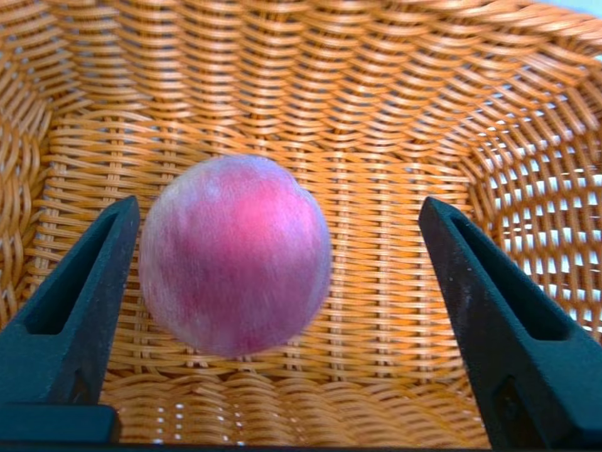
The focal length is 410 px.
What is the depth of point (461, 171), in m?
0.225
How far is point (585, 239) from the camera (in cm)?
17.5
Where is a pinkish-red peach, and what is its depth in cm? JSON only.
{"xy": [235, 254], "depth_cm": 12.4}
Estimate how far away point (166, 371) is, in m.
0.186
